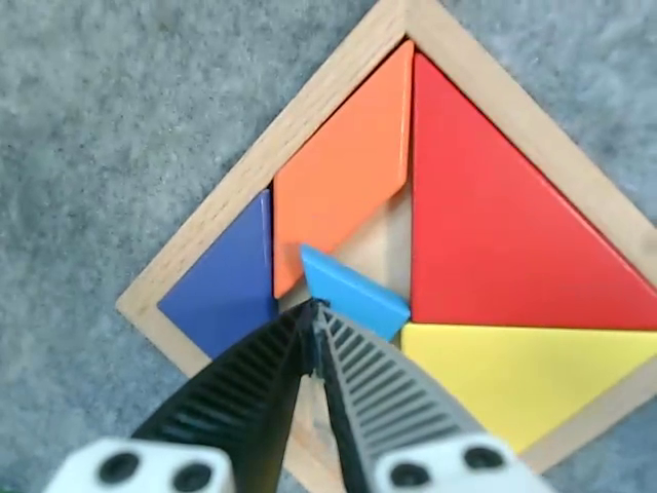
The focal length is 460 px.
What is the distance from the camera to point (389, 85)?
114 mm

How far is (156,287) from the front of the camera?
0.136 metres

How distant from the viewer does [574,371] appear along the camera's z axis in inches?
4.83

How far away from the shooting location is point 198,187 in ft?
0.448

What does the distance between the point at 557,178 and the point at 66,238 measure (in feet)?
0.468

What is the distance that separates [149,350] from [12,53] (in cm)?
9.8

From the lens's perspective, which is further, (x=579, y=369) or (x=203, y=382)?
(x=579, y=369)

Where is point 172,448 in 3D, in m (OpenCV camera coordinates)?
(-0.025, 0.033, 0.076)

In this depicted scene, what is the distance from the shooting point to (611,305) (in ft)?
0.386

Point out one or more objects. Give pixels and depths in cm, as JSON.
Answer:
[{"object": "square wooden tray", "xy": [258, 174], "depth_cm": 12.3}]

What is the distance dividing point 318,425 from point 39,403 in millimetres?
98

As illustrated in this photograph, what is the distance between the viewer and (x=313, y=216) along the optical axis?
0.403 feet

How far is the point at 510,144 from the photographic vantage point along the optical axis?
0.374 ft

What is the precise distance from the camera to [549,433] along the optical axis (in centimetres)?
12.8

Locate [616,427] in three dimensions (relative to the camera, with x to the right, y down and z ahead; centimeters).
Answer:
(8.4, 5.2, 13.4)

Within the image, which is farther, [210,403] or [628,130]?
[628,130]

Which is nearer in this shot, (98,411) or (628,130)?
(628,130)

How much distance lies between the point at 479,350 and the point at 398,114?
0.066 metres
